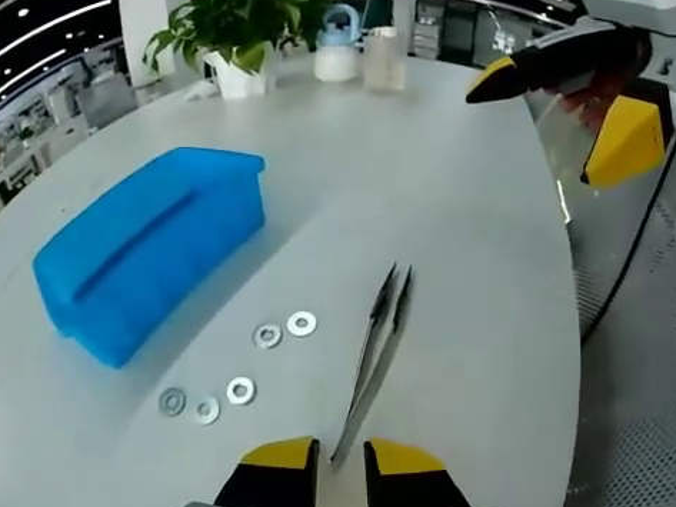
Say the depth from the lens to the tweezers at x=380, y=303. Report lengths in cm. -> The depth is 17.1 cm.
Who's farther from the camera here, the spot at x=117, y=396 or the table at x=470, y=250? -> Farther: the table at x=470, y=250
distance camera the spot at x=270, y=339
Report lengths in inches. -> Roughly 6.2 in.
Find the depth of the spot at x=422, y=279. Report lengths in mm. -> The spot at x=422, y=279 sits about 187 mm away.
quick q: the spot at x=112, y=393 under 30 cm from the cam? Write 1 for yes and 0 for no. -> 1
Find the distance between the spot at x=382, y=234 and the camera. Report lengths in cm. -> Depth: 21.9 cm.
